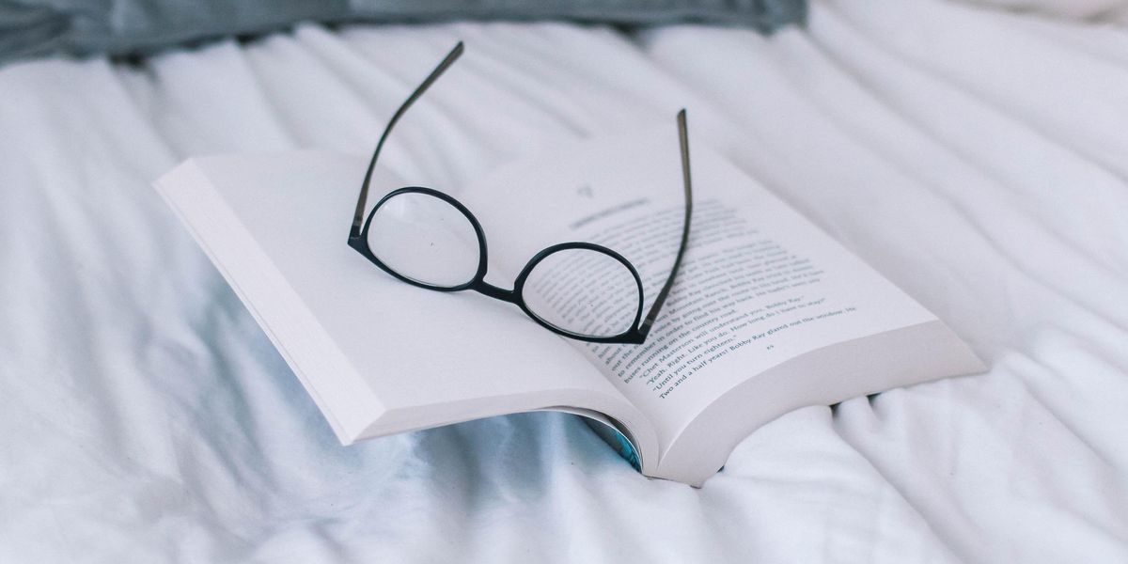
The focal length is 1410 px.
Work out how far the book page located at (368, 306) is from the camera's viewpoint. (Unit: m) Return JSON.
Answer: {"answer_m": 0.547}
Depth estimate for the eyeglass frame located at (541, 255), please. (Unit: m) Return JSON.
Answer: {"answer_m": 0.578}
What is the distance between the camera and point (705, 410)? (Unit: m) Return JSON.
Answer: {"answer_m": 0.559}
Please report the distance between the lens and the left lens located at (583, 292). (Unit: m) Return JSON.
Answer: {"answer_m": 0.620}
